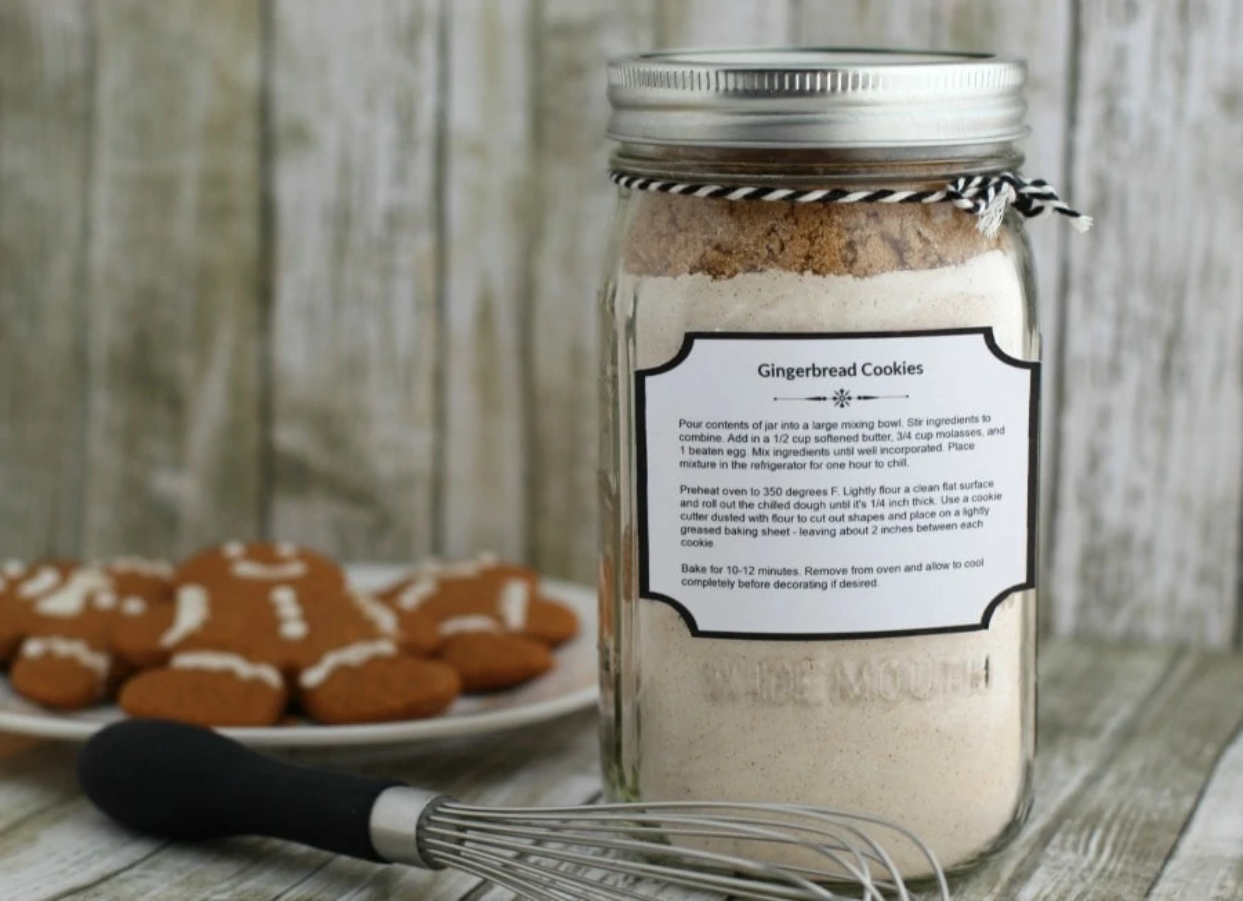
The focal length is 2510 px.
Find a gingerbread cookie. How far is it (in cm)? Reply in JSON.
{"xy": [275, 644], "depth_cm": 65.1}
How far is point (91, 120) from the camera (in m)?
0.808
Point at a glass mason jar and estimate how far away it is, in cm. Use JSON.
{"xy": [821, 442], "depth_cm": 53.5}
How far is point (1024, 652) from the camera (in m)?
0.576
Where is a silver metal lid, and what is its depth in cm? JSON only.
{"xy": [815, 97], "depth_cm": 52.3}
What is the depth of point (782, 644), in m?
0.544
